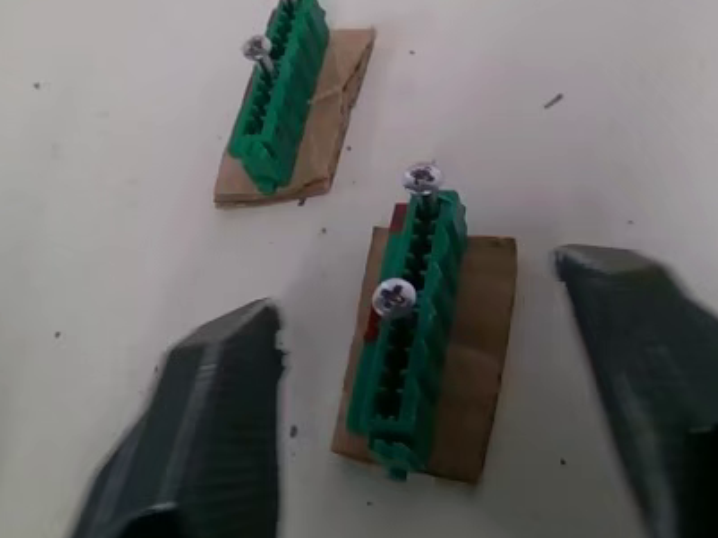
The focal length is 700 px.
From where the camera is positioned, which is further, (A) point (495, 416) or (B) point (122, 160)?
(B) point (122, 160)

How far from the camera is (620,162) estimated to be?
0.127 meters

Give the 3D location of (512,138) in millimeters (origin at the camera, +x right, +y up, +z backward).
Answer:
(30, 25, -135)

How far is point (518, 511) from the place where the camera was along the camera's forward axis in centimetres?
10.3

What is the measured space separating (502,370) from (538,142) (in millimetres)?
46

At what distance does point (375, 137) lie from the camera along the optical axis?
143 millimetres

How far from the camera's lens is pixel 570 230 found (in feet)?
0.401

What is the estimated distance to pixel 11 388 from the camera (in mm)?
134

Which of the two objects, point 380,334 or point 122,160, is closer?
point 380,334

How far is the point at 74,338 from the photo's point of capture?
0.136 m

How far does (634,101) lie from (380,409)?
7.8 cm

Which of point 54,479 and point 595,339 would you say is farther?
point 54,479

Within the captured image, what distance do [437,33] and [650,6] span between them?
0.147 ft

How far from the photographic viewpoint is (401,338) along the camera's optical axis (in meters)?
0.107

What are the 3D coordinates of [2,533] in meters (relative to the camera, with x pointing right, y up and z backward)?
(-0.060, -0.045, -0.121)

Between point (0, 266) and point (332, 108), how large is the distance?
7.7cm

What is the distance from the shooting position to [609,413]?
8.7 centimetres

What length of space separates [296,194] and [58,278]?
0.052 meters

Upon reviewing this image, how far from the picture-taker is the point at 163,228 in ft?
0.472

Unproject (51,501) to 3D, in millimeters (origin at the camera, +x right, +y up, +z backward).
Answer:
(-53, -40, -122)

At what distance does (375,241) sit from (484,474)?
0.150 feet
